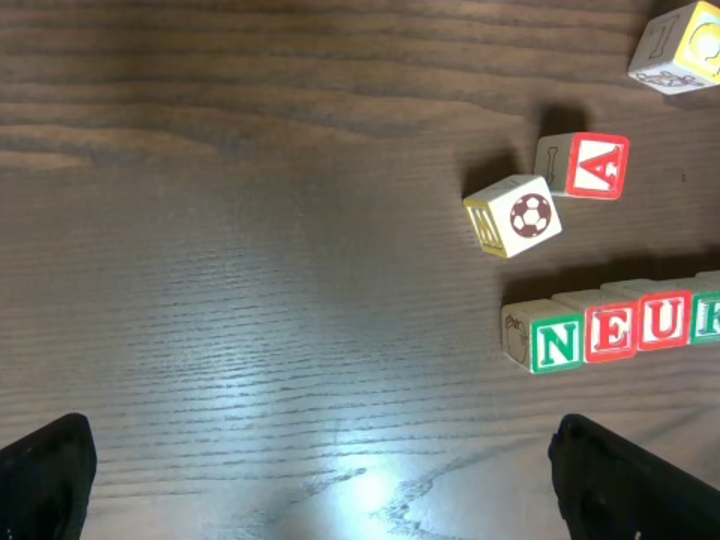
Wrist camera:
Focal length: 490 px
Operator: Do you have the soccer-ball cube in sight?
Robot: yes
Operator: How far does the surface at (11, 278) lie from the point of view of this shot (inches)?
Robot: 8.8 inches
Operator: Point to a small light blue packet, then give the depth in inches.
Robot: The camera can't see the small light blue packet from here.
